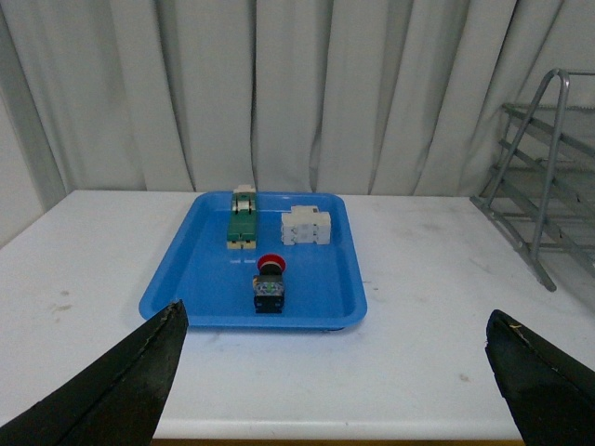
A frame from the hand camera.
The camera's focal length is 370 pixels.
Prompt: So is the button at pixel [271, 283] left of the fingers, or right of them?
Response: left

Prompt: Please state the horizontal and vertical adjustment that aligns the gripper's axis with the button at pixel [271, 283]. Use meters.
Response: left by 0.040, down by 0.217

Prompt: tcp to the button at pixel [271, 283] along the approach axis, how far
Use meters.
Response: 0.283

